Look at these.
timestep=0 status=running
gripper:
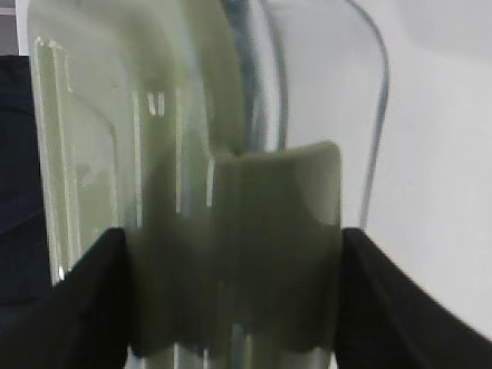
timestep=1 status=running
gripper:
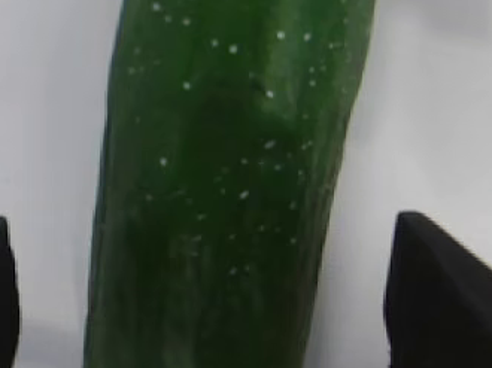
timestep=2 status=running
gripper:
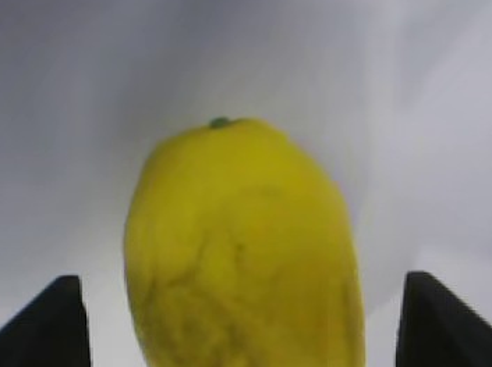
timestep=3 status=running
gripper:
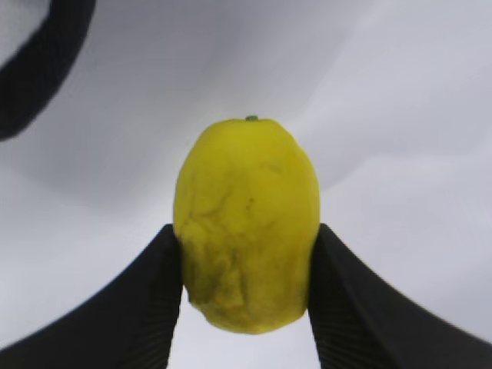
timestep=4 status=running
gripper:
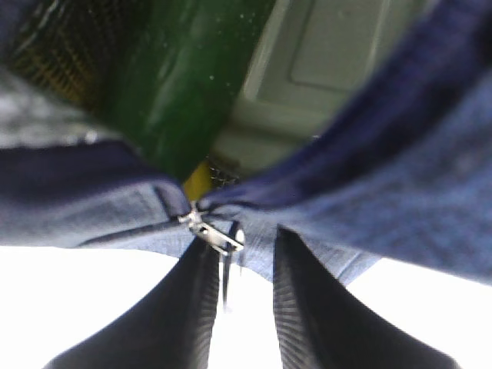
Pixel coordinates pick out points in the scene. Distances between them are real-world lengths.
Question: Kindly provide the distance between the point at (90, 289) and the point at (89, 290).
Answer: 1 millimeter

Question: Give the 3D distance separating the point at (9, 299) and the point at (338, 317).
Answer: 198 millimeters

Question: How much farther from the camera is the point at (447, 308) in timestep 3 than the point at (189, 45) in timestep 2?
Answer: 86 millimeters

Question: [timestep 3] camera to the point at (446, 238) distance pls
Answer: 232 millimeters

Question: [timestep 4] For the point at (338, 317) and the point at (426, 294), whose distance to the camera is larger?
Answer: the point at (426, 294)

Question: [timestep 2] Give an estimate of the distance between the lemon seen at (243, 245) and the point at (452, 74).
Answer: 84 millimeters

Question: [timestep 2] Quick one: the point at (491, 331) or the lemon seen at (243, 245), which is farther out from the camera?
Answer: the lemon seen at (243, 245)

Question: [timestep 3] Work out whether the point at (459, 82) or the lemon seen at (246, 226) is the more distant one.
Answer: the point at (459, 82)

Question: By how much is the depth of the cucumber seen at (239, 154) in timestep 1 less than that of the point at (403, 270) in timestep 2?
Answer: 64 millimeters

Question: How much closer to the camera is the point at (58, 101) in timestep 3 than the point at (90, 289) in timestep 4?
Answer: 28 millimeters

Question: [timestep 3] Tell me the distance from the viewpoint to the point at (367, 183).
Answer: 214 millimeters

